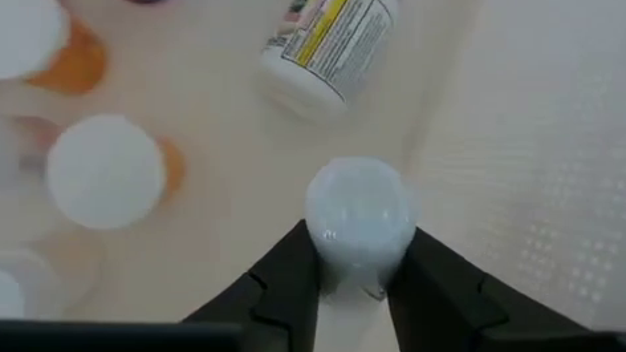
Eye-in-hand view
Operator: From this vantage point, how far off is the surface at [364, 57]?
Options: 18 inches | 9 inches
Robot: 9 inches
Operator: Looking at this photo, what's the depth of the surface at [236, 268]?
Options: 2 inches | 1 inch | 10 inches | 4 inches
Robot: 10 inches
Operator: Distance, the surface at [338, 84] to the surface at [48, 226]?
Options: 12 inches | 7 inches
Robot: 7 inches
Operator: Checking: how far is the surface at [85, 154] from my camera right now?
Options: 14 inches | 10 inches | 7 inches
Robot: 7 inches
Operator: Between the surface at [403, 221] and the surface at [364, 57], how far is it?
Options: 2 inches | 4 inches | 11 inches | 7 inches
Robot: 7 inches
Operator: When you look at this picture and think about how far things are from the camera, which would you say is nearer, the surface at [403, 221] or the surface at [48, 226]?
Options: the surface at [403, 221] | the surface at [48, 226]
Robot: the surface at [403, 221]
